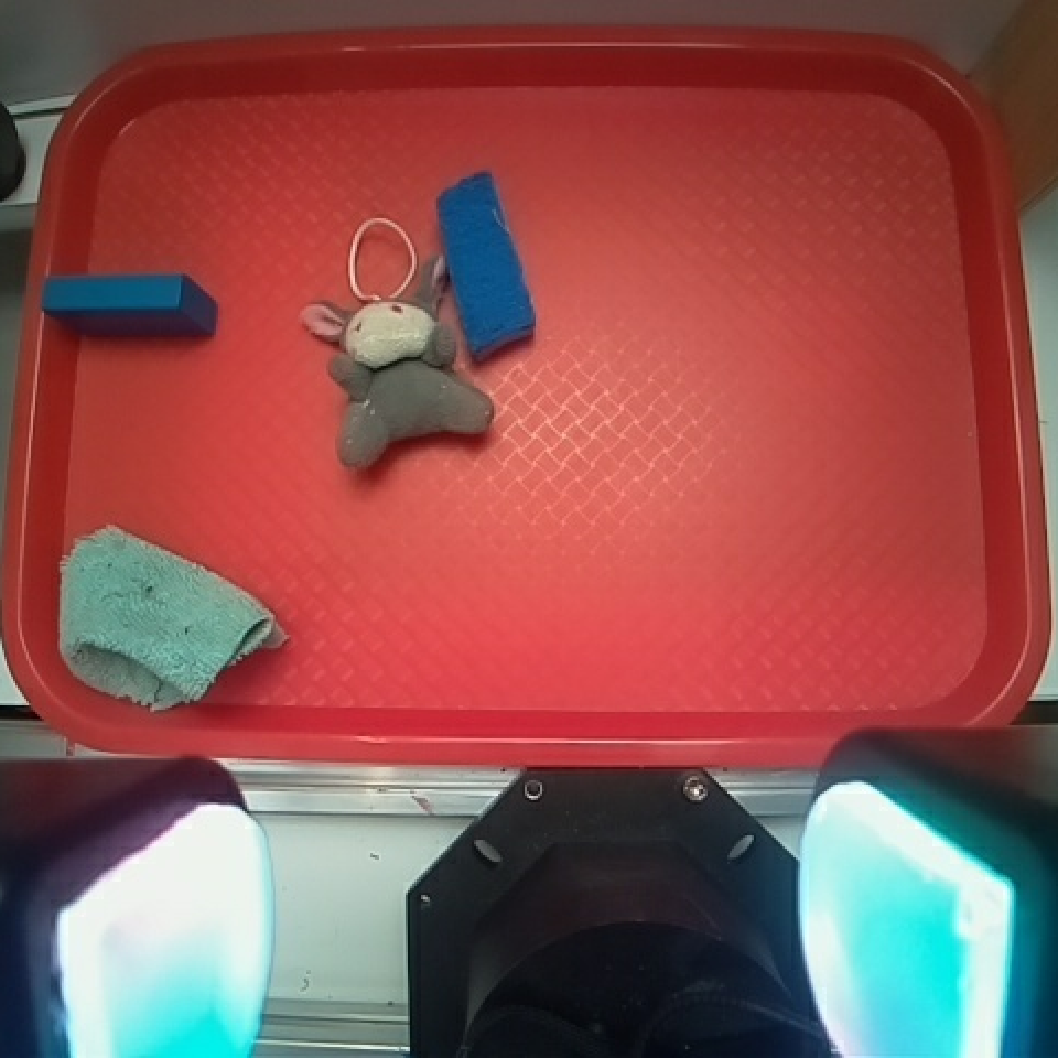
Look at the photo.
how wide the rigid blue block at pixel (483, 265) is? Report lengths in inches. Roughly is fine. About 1 in.
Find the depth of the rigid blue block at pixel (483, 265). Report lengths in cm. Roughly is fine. About 30 cm.
